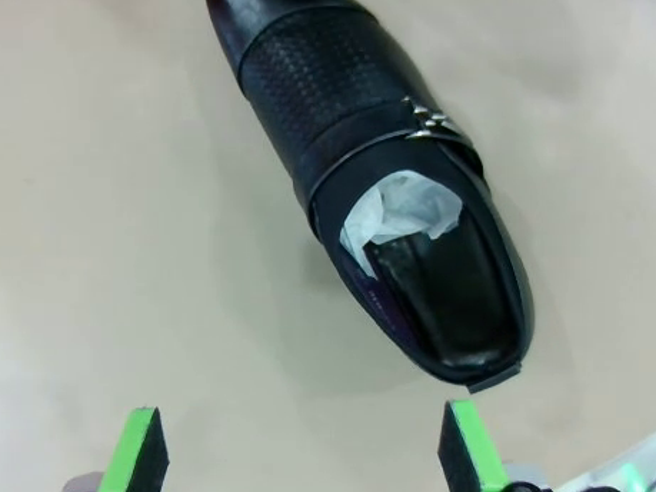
Is the spot at <369, 116> in excess of 0.28 m from the lens? Reply YES or NO. Answer: NO
How far back from the lens is the spot at <359, 293>? Answer: The depth is 0.230 m.
Compute the norm of the vector from the spot at <207, 441> to the spot at <25, 238>. Answer: About 0.206 m, straight-line.
How far back from the lens is the spot at <528, 2>? Answer: Roughly 0.270 m from the viewpoint.
